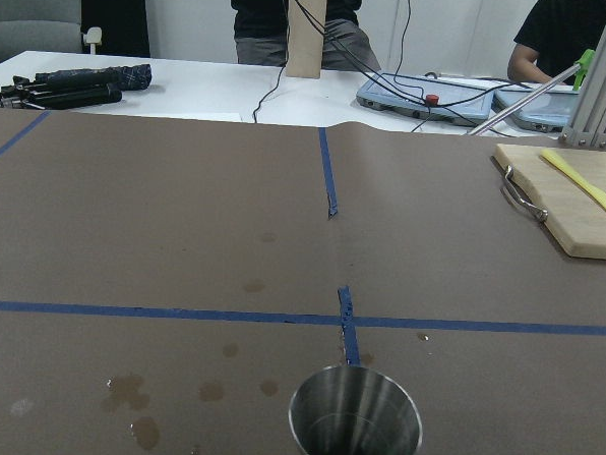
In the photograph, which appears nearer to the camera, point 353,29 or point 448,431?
point 448,431

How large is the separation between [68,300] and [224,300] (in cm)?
12.2

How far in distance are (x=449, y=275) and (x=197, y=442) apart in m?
0.263

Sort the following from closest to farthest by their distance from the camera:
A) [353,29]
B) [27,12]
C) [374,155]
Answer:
[374,155] < [353,29] < [27,12]

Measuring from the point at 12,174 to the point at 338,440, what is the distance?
1.631ft

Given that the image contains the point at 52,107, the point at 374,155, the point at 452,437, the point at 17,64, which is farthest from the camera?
the point at 17,64

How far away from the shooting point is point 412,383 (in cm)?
33.2

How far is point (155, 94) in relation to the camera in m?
1.077

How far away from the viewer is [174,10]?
2.319 m

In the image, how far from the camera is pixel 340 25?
1.515 meters

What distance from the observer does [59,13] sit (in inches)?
82.19

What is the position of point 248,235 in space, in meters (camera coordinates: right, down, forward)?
(-0.054, 0.008, 0.464)

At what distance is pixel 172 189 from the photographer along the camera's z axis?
526 mm

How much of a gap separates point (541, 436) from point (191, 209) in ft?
1.197

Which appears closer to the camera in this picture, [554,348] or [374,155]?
[554,348]

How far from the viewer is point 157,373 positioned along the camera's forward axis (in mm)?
322

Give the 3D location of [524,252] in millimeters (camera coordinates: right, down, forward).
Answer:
(219, 25, 472)

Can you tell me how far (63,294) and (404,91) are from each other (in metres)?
0.932

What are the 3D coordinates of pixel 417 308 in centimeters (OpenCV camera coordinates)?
(9.5, 6.7, 39.4)

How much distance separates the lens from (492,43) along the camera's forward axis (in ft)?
8.185

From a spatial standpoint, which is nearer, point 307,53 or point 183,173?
point 183,173

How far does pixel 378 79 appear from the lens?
1185 millimetres

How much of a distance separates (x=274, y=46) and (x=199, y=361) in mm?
1351
